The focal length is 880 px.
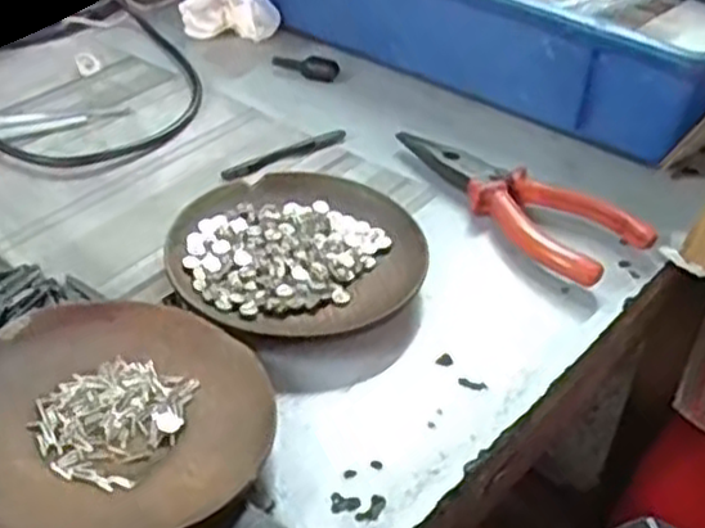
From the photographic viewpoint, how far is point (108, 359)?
0.338 metres

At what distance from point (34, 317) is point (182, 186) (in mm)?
134

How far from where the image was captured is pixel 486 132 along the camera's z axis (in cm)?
51.8

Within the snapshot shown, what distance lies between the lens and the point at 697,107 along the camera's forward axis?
1.510 ft

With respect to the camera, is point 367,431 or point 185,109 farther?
point 185,109

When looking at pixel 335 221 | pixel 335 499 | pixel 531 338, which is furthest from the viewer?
pixel 335 221

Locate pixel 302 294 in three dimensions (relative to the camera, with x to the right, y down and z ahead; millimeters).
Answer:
(-21, 13, 377)

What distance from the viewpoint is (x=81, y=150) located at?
0.477 metres

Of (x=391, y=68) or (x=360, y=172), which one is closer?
(x=360, y=172)

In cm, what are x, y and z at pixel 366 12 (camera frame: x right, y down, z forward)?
(0.9, -16.3, 56.7)

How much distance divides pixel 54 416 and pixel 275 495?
8.3 centimetres

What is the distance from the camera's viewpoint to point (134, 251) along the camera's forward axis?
1.351 ft

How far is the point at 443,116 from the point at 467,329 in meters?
0.185

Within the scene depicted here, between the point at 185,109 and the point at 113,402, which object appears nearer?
the point at 113,402

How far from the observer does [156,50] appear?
1.888ft

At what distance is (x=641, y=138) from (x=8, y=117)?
1.158ft

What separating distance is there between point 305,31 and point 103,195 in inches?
8.66

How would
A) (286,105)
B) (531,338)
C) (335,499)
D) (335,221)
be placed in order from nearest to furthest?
1. (335,499)
2. (531,338)
3. (335,221)
4. (286,105)

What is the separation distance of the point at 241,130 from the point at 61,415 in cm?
23.4

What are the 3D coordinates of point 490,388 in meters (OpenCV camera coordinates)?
(0.055, 0.049, 0.354)

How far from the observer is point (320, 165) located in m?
0.485

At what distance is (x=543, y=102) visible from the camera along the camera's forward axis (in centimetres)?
51.2

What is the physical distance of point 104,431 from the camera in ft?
1.025
